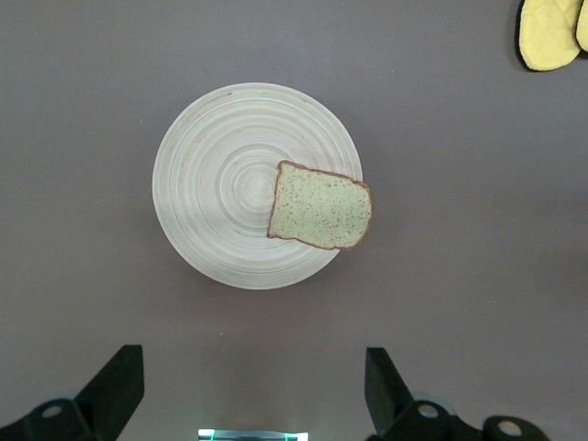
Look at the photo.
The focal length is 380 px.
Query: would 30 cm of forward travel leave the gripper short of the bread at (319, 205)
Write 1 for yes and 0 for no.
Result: 1
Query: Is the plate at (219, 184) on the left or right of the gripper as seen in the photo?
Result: left
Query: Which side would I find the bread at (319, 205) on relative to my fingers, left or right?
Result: right
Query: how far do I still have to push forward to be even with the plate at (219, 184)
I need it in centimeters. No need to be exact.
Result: 41
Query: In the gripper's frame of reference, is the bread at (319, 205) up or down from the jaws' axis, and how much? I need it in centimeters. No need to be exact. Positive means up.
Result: 4
